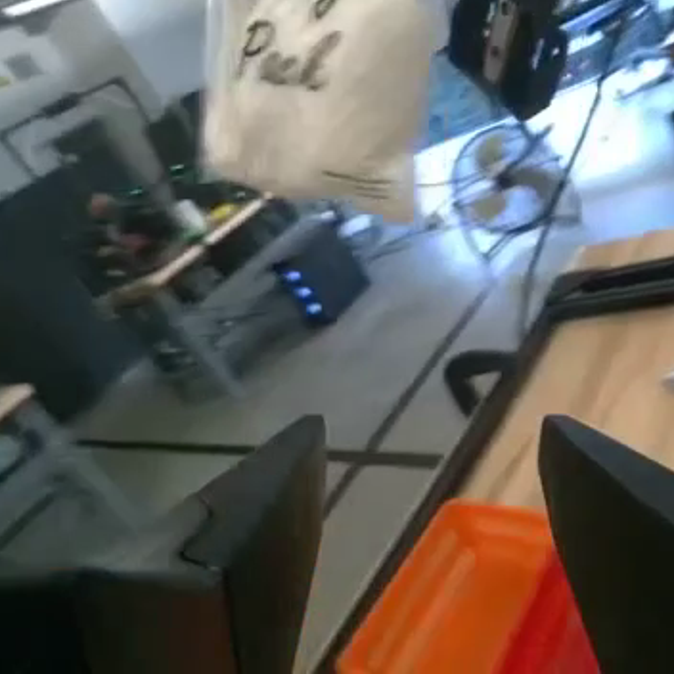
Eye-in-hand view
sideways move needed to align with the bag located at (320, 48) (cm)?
Around 2.9cm left.
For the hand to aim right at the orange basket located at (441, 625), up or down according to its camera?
Camera frame says down.
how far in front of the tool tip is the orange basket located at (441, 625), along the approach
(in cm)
27.0cm or so.
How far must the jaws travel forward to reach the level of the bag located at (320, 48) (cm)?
Roughly 9.5cm.
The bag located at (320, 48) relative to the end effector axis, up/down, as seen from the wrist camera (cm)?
A correction of 7.2cm up.
